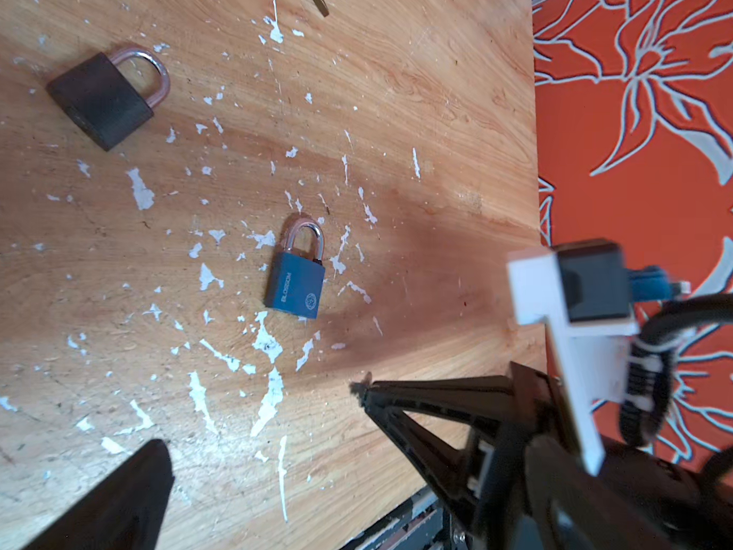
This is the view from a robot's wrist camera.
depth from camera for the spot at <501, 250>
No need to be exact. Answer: 51 centimeters
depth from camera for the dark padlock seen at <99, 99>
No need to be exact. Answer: 15 centimeters
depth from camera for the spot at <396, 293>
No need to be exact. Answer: 33 centimeters
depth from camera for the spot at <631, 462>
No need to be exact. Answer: 18 centimeters
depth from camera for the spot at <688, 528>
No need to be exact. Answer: 16 centimeters
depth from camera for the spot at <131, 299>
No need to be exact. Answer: 17 centimeters
